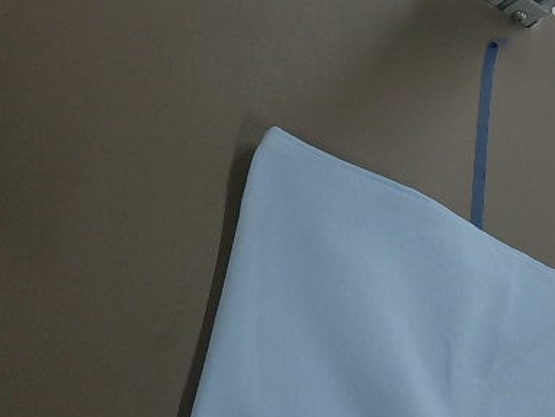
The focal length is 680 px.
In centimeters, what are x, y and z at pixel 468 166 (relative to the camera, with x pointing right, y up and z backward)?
(12.2, 2.7, -42.5)

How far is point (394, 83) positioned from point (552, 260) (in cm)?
16.0

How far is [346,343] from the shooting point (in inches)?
13.63

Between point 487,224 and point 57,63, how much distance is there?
265 mm

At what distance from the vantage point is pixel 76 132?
1.019 feet

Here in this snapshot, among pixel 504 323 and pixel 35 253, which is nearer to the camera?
pixel 35 253

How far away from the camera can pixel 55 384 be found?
0.279m

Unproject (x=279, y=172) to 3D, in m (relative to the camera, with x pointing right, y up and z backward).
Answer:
(0.001, 0.019, -0.354)

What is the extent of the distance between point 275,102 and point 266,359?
136 millimetres

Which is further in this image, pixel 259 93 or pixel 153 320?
pixel 259 93

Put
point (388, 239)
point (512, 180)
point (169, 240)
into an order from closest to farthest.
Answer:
point (169, 240)
point (388, 239)
point (512, 180)

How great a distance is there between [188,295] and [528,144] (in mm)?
273

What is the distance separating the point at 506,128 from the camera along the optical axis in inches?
17.81

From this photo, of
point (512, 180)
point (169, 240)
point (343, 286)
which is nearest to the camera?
point (169, 240)

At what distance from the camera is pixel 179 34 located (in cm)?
34.9

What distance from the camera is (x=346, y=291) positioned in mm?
355

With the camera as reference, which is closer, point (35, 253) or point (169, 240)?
point (35, 253)

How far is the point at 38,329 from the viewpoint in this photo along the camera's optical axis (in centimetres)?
28.2

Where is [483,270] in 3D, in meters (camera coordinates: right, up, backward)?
(0.126, -0.038, -0.405)

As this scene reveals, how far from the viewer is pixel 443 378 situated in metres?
0.370

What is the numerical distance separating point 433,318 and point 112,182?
190 mm

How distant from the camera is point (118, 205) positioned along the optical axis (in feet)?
1.019

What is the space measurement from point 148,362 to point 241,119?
0.130 m
